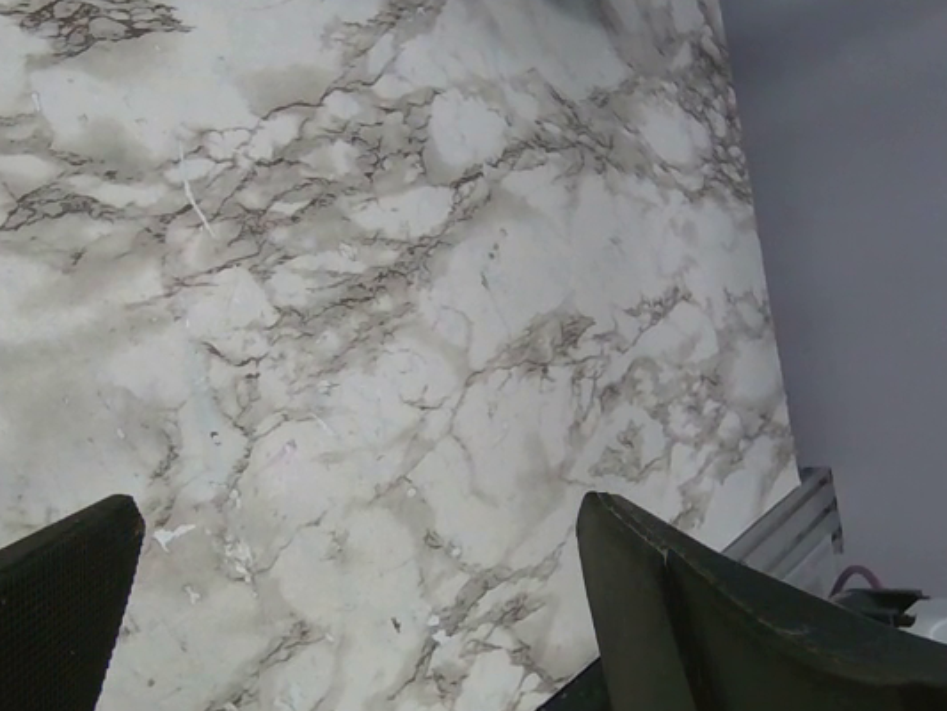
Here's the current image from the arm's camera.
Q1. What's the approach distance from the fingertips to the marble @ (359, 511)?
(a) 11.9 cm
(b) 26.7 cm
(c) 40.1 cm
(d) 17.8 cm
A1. a

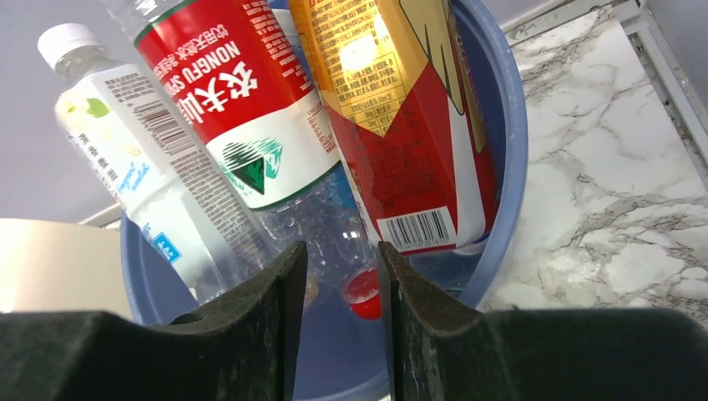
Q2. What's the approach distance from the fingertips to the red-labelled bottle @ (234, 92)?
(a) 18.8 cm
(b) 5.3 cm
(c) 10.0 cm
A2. b

